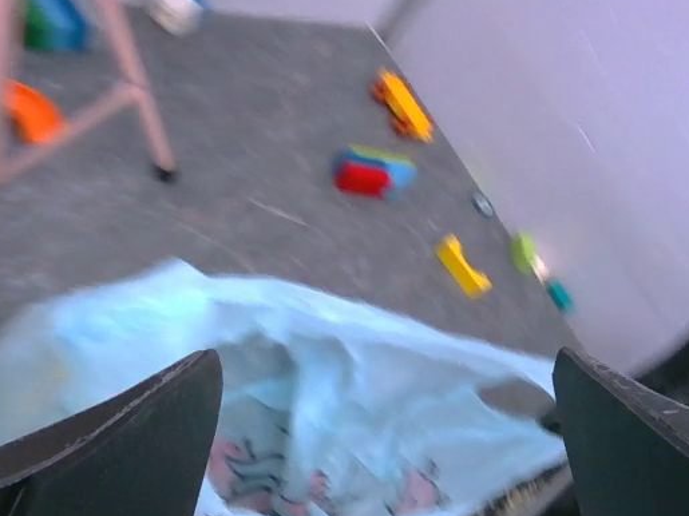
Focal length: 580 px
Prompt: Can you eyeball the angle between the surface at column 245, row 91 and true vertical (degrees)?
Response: 90 degrees.

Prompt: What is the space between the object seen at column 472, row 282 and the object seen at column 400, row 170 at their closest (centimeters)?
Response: 9 cm.

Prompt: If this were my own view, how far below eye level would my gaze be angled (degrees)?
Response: 46 degrees.

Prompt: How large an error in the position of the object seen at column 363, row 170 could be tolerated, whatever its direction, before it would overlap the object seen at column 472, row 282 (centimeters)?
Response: 9 cm.

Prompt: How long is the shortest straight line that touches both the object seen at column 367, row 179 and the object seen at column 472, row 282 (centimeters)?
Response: 10 cm.

